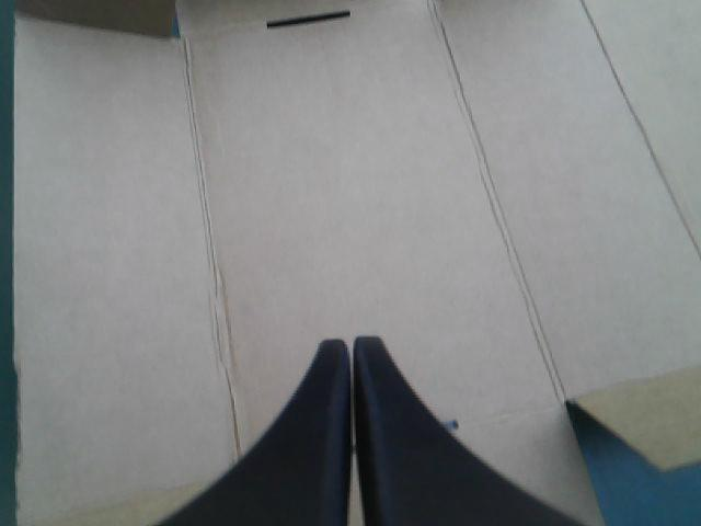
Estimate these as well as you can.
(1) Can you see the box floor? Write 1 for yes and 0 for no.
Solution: 1
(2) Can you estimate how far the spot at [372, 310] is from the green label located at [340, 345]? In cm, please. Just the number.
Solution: not visible
